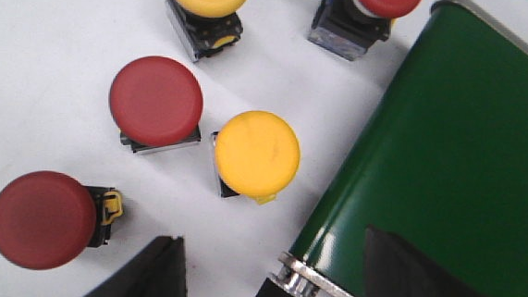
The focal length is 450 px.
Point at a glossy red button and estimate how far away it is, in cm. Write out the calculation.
Location: (44, 214)
Endpoints: (42, 171), (42, 268)
Size in pixels = 268 - 171 = 97 px
True size ~ 3.8 cm
Depth = focal length * true size / size in pixels = 450 * 3.8 / 97 = 17.6 cm
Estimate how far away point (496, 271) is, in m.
0.221
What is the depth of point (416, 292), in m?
0.091
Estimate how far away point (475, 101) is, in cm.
22.6
